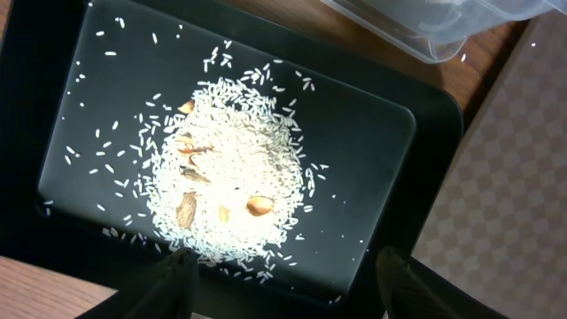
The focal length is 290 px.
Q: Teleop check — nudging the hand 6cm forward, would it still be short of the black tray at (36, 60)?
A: yep
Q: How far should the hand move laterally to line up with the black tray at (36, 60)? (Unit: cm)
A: left by 15.4cm
